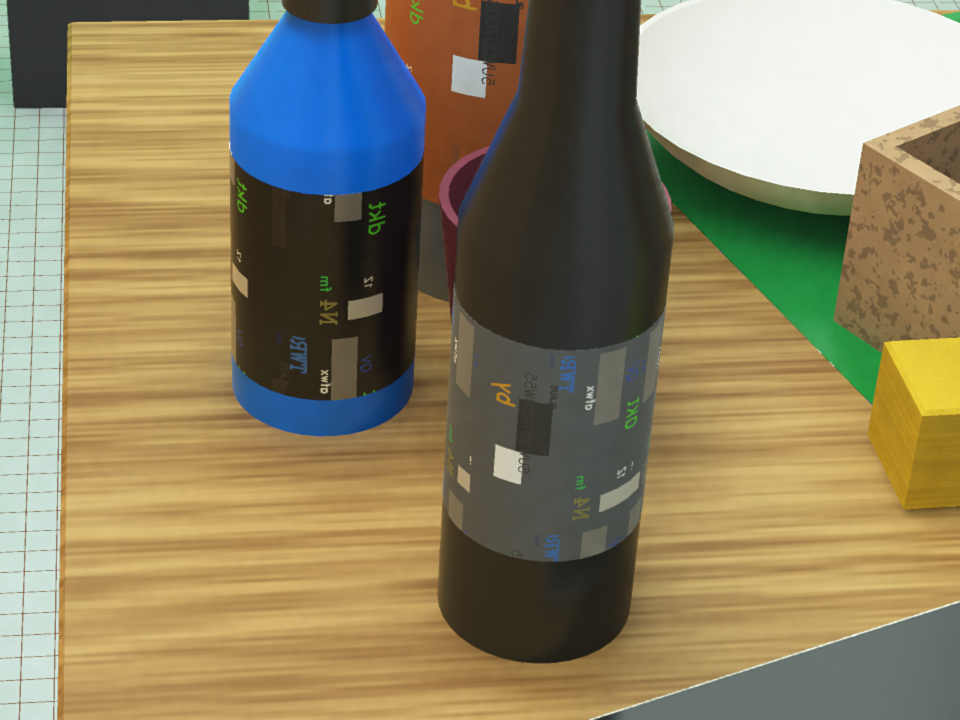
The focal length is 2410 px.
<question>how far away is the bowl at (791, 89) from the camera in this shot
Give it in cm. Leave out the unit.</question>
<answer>101.2</answer>
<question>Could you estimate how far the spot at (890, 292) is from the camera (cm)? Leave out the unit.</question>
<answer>85.1</answer>
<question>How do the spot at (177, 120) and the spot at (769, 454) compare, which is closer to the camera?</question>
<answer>spot at (769, 454)</answer>
